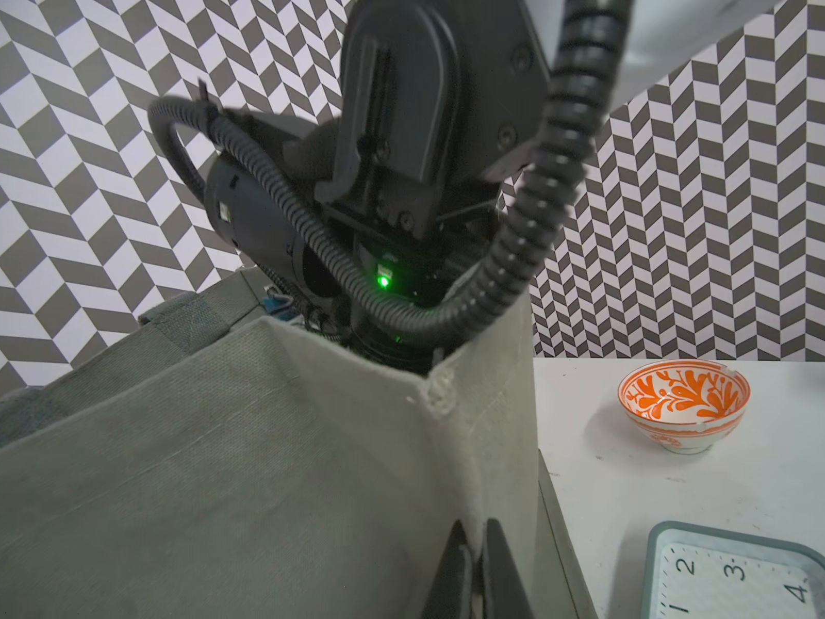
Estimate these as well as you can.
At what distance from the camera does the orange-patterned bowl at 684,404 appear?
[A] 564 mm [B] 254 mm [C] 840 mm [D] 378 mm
[D] 378 mm

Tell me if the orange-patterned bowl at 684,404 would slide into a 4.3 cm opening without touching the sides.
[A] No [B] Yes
[A] No

